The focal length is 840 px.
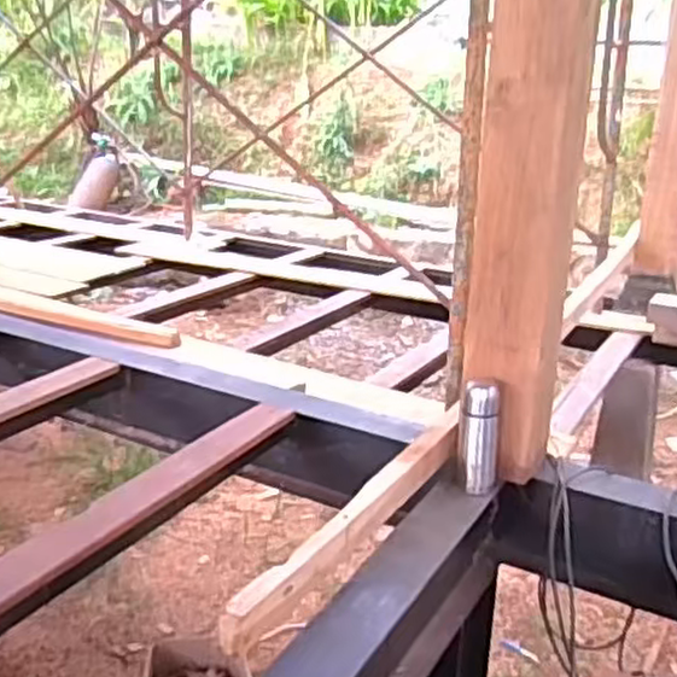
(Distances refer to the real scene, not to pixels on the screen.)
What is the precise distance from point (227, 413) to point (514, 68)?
1.082m

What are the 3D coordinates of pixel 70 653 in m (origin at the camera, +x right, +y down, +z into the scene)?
(-0.812, 0.953, 2.549)

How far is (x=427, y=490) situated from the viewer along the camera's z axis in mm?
1556

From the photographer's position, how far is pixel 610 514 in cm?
164.5

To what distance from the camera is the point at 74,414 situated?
227.4 cm

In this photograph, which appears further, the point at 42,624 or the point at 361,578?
the point at 42,624

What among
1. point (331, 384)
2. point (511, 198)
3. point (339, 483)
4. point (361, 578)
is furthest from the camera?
point (331, 384)

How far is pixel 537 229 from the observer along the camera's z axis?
144.6 cm

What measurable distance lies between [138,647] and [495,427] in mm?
1597

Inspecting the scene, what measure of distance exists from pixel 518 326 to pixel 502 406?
0.516 ft

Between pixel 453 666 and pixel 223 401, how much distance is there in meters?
0.840

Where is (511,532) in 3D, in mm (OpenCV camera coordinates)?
(347, 390, 1705)

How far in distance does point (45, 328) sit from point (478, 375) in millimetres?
1590

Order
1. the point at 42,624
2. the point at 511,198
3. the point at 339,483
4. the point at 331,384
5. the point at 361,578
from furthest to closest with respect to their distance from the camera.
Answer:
the point at 42,624, the point at 331,384, the point at 339,483, the point at 511,198, the point at 361,578

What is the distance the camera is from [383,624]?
1.194m

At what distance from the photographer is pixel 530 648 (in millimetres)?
2690

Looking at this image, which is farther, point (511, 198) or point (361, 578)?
point (511, 198)

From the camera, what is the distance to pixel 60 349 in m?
2.472

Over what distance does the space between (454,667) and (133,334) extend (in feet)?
4.471

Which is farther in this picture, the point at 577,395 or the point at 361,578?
the point at 577,395

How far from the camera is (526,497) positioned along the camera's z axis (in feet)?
5.465

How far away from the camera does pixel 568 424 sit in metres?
2.418

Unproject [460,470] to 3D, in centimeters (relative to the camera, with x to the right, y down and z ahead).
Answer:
(22.6, 24.4, 156.7)
